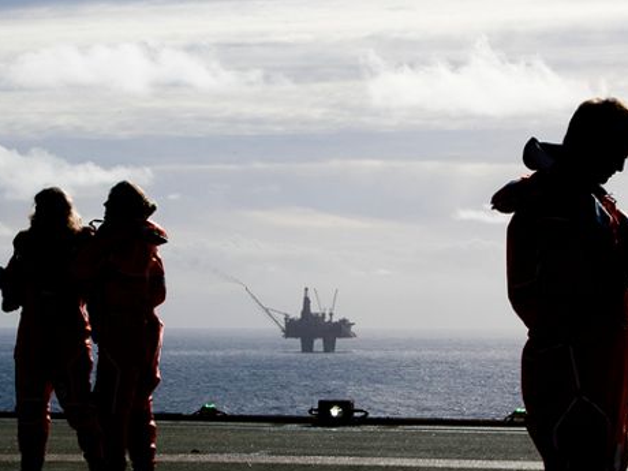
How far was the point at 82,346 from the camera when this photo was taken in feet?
43.8

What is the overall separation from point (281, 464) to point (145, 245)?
3.05 meters

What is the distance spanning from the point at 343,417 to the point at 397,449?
458 cm

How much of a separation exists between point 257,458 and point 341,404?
616cm

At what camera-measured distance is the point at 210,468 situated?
14.5 metres

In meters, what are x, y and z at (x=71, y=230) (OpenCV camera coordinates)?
(-1.69, -0.04, 13.31)

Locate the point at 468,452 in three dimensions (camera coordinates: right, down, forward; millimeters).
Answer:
(1344, 1882, 16564)

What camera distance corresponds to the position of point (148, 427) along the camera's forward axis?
1241 centimetres

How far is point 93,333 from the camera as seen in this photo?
41.9ft

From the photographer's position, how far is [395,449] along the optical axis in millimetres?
16919

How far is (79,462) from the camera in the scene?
50.9 feet

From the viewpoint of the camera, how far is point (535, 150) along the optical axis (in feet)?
24.2

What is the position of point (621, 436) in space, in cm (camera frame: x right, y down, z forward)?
(119, 78, 742)

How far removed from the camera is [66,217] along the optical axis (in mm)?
13324

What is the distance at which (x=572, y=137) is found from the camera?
24.2ft
